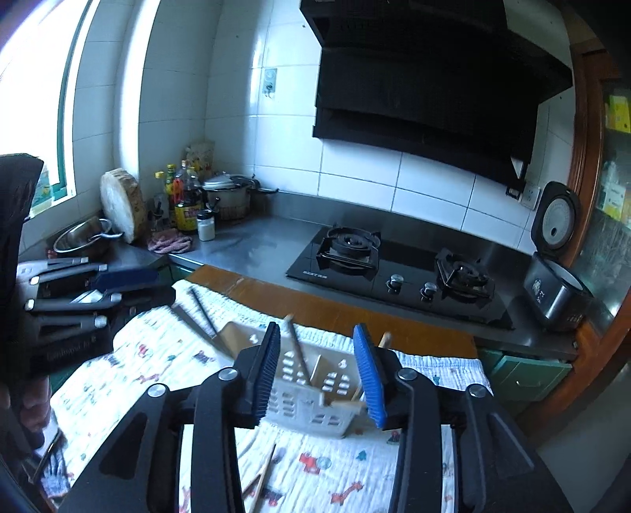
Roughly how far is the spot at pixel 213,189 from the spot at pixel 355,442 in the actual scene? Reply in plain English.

As the crow flies, the spot at pixel 213,189 to the spot at pixel 355,442 is 97 cm.

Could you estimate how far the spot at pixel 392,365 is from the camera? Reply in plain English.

Relative to the camera, the spot at pixel 392,365 sits at a depth of 9 cm.

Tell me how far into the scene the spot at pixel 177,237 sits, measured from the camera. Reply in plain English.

The camera's distance to the spot at pixel 177,237 comes out to 78 cm.

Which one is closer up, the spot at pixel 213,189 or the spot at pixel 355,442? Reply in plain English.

Of the spot at pixel 213,189 and the spot at pixel 355,442, the lower depth value goes to the spot at pixel 355,442.

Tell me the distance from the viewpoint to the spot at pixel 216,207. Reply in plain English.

The depth of the spot at pixel 216,207 is 83 cm.

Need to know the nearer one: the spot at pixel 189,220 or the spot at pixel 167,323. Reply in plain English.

The spot at pixel 189,220 and the spot at pixel 167,323 differ in depth, and the closer of them is the spot at pixel 167,323.

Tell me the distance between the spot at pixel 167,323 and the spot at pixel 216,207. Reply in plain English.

The distance of the spot at pixel 167,323 from the spot at pixel 216,207 is about 51 cm.

